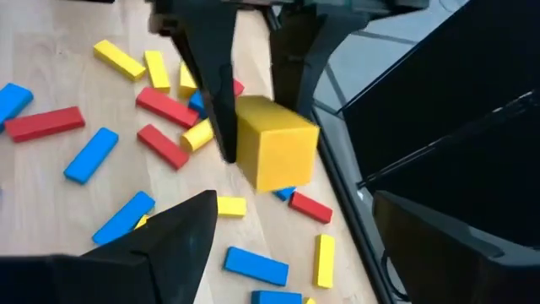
Operator: Is there more horizontal room between the red block @ (27, 127) and the right edge of the photo than between it and the left edge?
Robot: yes
Operator: Which direction should the red block @ (27, 127) be nudged, right or left, to bring it sideways toward the yellow block @ (278, 136) in the picture?
Robot: right
Operator: Suppose a sound pulse were emitted from the camera. Which would it hit later, the red block @ (27, 127) or the yellow block @ (278, 136)?
Robot: the red block
Operator: To move the view from the yellow block @ (278, 136) over to the blue block @ (87, 161), should the frame pan left or right?
Robot: left
Operator: First claim: the red block @ (27, 127) is not nearer the camera than the yellow block @ (278, 136). Second claim: the yellow block @ (278, 136) is not nearer the camera than the red block @ (27, 127). Which is accurate, the second claim or the first claim?
Robot: the first claim
